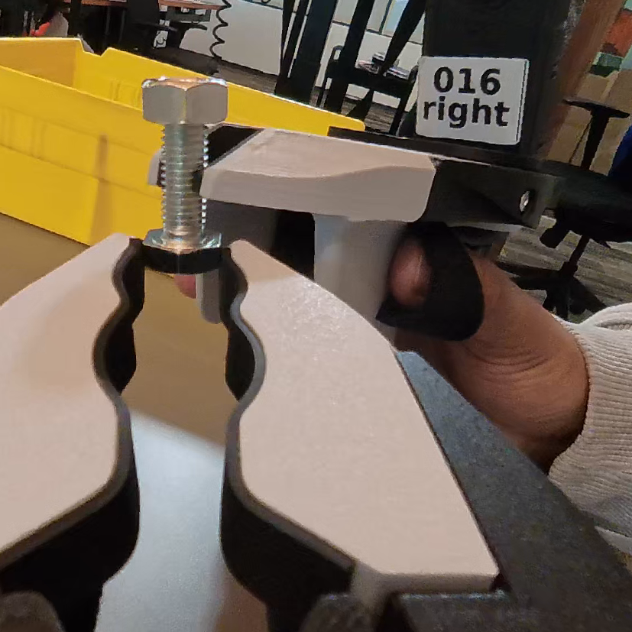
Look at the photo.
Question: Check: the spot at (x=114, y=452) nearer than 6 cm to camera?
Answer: No

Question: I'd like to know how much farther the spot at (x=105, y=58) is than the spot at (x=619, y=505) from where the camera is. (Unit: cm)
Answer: Around 26.6 cm

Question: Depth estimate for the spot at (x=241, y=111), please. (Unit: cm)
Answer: Around 52.6 cm

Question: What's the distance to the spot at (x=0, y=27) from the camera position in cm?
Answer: Around 286.6 cm

